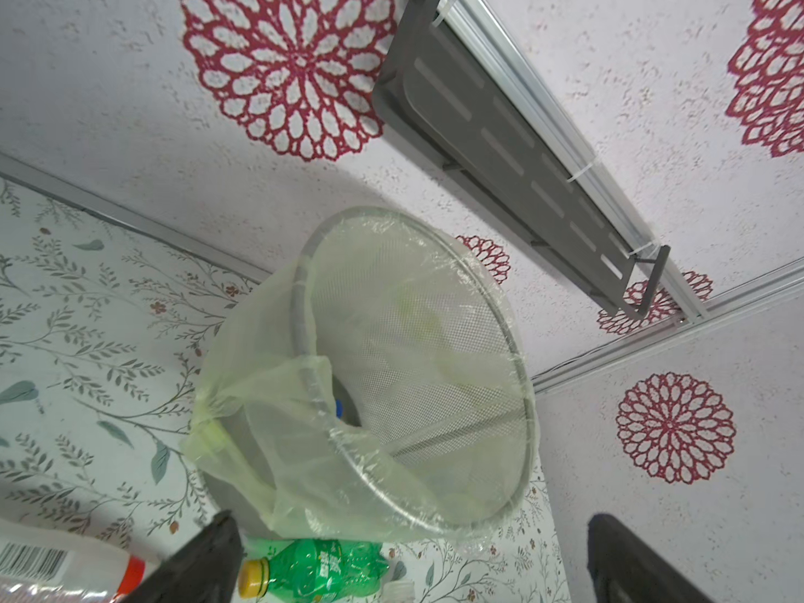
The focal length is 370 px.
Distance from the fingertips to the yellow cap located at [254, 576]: 35.0 cm.
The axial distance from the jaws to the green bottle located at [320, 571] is 16.8 cm.
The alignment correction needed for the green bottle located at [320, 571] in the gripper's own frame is 10.7 cm left and 29.4 cm down.
